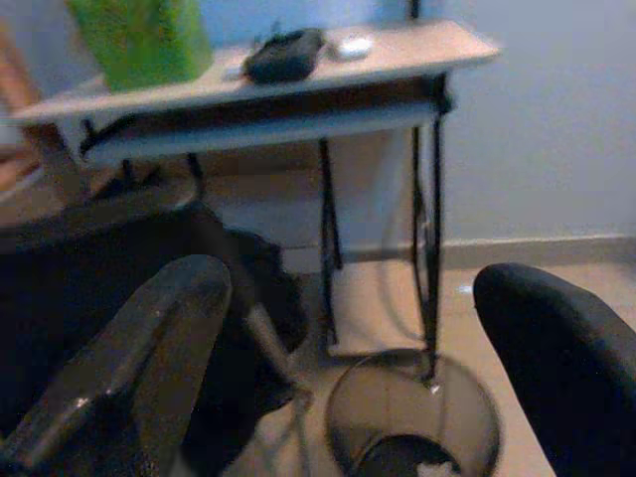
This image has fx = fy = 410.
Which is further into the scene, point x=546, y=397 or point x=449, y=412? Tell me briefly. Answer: Point x=449, y=412 is the more distant one.
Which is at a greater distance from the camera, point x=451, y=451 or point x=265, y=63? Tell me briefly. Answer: Point x=451, y=451.
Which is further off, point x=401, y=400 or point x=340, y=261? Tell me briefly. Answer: The farther one is point x=340, y=261.
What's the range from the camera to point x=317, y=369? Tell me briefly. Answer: Roughly 37.6 inches from the viewpoint.
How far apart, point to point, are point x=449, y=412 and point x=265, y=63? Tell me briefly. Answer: It comes to 27.1 inches.
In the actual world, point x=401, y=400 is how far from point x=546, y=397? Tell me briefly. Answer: approx 31.6 inches
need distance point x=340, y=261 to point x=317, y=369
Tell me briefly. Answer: 12.7 inches or so.
